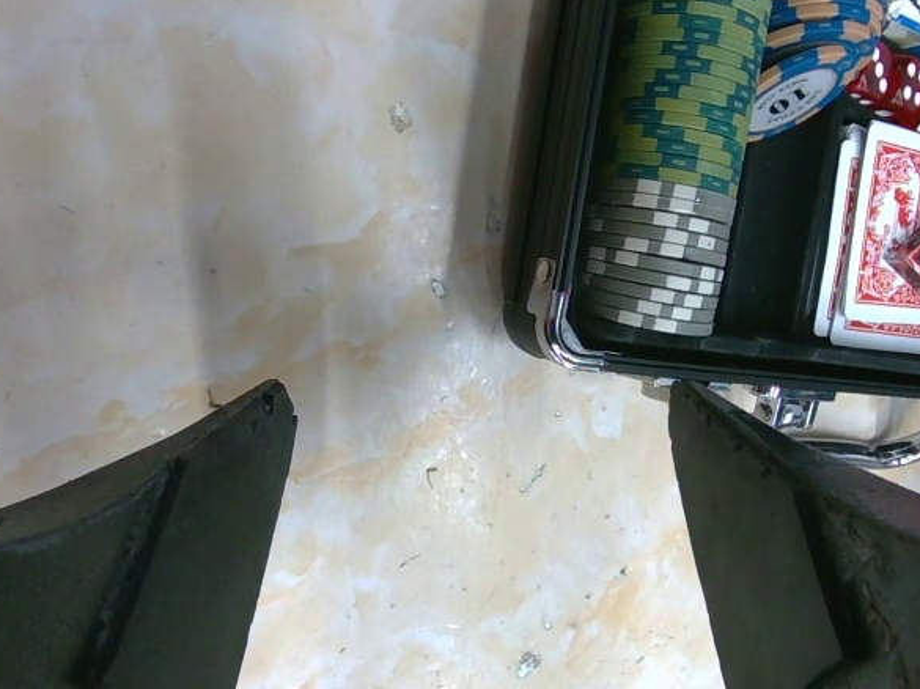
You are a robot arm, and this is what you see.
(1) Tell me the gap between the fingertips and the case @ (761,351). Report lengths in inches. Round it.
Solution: 4 inches
